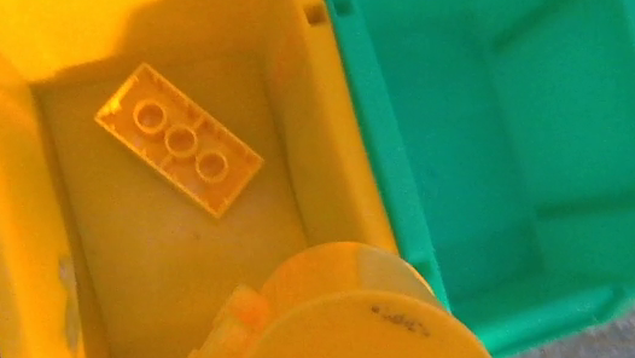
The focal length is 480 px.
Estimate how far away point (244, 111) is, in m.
0.221
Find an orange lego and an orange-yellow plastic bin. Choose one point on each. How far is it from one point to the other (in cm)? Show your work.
Orange lego: pixel (150, 115), depth ≈ 19.9 cm
Orange-yellow plastic bin: pixel (106, 272), depth ≈ 20.8 cm
Difference in the image plane ≈ 7.0 cm
Depth difference = 20.8 - 19.9 = 0.9 cm
Total distance = √(difference in the image plane² + depth difference²) = √(7.0² + 0.9²) = 7.1 cm
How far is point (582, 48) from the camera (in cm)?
19.4
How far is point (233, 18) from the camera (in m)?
0.184
